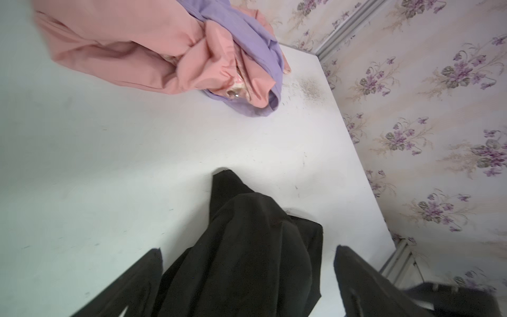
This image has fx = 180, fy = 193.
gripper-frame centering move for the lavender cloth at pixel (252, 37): Right by 0.010 metres, up by 0.126 metres.
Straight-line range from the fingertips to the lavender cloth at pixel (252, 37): 0.381 metres.
